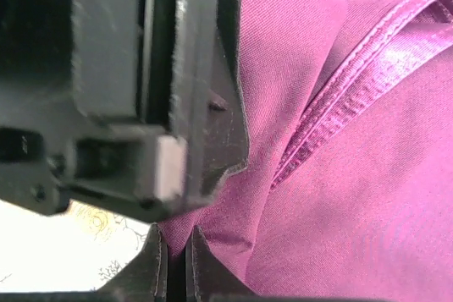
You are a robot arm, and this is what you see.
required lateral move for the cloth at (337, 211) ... right
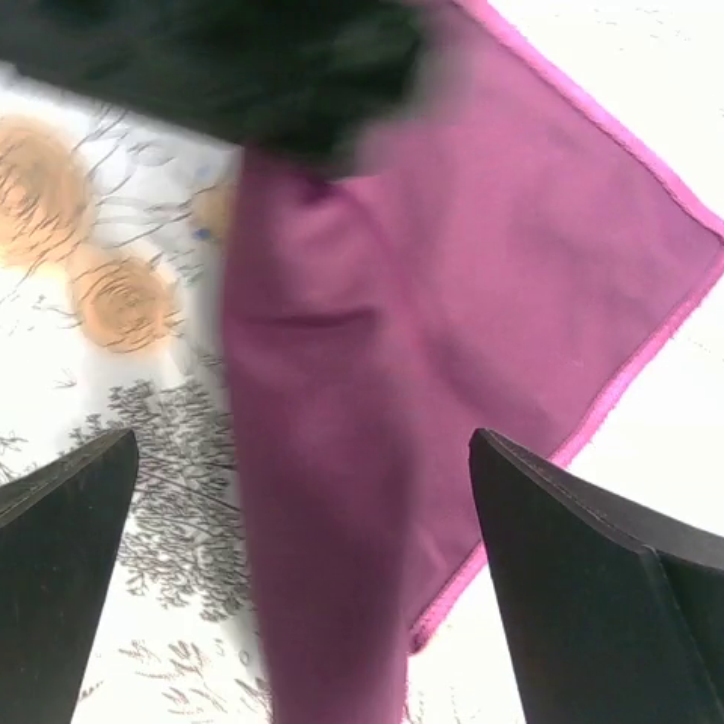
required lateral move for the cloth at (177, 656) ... left
